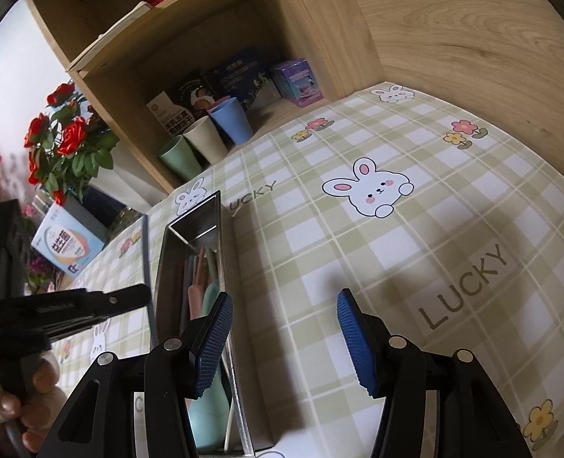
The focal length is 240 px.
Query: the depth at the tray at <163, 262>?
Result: 10.1 inches.
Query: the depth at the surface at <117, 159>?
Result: 16.2 inches.
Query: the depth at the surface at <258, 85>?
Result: 24.8 inches.
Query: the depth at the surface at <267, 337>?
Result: 7.2 inches.
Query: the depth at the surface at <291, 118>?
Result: 20.5 inches.
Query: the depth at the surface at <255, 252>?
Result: 10.0 inches.
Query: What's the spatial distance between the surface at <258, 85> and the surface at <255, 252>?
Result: 23.4 inches.
